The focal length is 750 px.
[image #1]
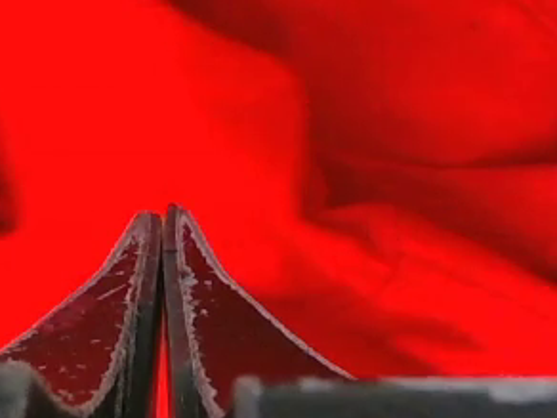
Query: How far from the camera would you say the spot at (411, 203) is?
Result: ~17.2 cm
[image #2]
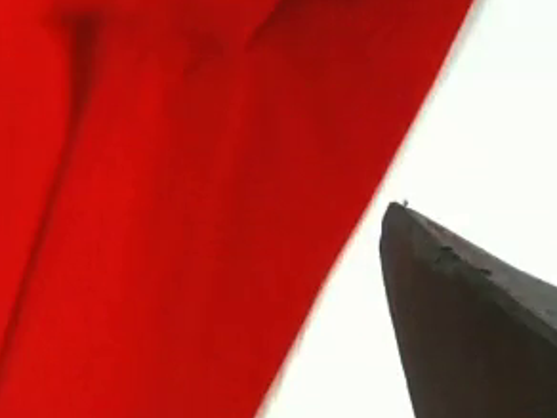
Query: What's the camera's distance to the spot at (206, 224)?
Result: ~30.0 cm
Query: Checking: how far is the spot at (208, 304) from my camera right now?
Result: ~30.9 cm
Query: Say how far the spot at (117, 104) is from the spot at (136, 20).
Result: ~3.7 cm
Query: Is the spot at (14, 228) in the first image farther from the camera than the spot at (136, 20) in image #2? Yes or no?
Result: No
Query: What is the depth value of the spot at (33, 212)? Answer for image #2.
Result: ~31.7 cm
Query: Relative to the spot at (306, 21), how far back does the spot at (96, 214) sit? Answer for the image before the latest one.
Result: ~3.6 cm
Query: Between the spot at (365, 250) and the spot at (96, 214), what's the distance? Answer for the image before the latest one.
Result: ~7.5 cm
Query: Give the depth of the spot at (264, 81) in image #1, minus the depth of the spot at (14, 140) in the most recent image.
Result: -14.0 cm
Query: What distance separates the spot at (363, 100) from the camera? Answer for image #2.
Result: ~27.4 cm
